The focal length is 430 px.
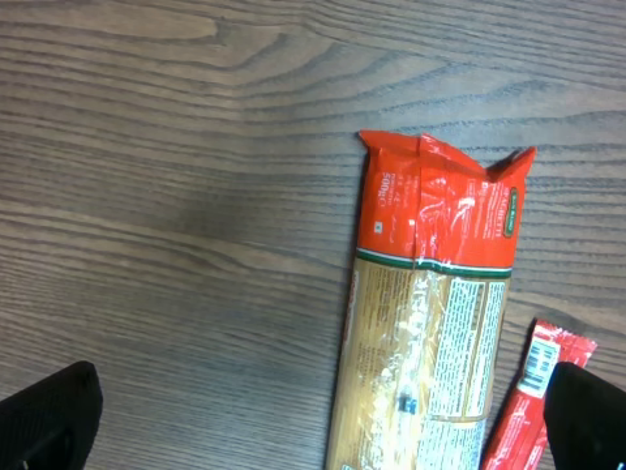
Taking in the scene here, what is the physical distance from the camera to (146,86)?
0.241m

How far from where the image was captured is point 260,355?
25.7 centimetres

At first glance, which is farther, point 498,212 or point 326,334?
point 326,334

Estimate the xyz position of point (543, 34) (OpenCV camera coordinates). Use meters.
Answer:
(0.127, -0.110, 0.229)

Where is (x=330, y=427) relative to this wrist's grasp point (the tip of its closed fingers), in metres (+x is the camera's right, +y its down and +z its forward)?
(0.010, 0.080, 0.155)

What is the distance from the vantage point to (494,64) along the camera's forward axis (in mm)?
232

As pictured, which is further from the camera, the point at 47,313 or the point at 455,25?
the point at 47,313

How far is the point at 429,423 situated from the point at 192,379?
0.465ft

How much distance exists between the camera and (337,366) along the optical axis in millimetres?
255

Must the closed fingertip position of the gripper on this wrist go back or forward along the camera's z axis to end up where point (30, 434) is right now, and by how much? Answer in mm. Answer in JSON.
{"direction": "back", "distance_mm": 19}

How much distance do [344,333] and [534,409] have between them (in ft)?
0.396

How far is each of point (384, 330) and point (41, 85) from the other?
237 millimetres

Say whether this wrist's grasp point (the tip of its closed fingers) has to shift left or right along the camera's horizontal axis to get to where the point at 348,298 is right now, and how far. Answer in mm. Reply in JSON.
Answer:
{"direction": "right", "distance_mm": 20}

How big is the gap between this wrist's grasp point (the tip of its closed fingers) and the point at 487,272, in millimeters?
144

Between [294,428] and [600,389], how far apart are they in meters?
0.220

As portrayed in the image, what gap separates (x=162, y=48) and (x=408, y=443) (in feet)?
0.838

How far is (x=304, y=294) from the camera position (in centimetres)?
25.1

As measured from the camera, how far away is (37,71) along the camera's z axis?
0.243m

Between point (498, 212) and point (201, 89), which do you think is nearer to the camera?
point (498, 212)

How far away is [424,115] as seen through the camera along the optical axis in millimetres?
237

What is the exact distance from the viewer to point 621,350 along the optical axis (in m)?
0.247

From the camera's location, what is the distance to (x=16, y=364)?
0.265 meters

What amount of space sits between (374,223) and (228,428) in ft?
0.520

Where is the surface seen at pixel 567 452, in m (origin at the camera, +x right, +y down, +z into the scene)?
(0.049, 0.042, 0.079)

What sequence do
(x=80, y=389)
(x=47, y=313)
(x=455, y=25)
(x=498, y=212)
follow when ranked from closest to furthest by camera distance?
1. (x=80, y=389)
2. (x=498, y=212)
3. (x=455, y=25)
4. (x=47, y=313)

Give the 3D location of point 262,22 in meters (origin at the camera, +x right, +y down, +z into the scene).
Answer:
(-0.028, -0.117, 0.235)

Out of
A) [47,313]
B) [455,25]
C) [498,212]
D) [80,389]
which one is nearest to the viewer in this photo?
[80,389]
